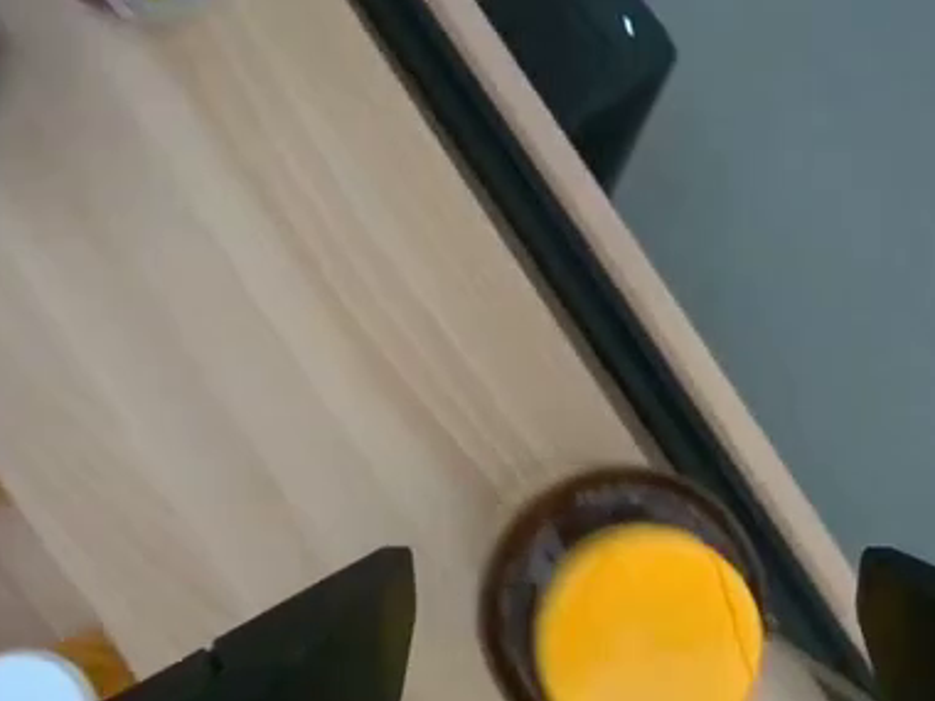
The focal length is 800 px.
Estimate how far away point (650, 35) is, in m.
0.67
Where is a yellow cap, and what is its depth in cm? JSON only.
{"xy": [650, 621], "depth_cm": 16.5}
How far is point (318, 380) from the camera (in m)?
0.29
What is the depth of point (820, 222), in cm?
118.5
